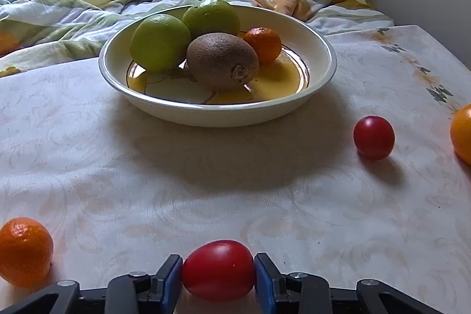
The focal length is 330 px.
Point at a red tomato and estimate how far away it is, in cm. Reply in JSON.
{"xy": [218, 272], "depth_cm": 13.1}
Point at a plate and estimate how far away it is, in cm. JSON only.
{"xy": [303, 42], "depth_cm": 28.1}
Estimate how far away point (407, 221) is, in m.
0.182
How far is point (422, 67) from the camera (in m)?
0.312
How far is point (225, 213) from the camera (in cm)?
18.6
